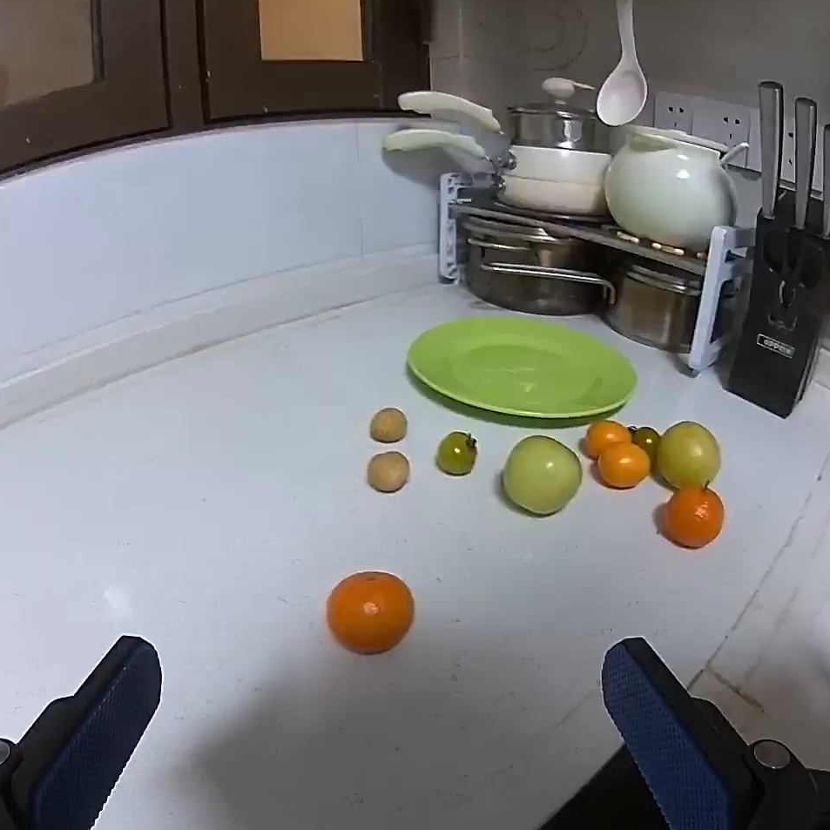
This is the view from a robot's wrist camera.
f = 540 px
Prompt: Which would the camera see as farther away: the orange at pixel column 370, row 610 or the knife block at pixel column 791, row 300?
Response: the knife block

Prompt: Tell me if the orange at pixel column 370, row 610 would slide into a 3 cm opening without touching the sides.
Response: nope

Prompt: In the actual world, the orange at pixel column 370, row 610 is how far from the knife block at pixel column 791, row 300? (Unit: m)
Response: about 0.495 m

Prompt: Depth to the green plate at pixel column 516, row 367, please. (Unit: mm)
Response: about 510 mm

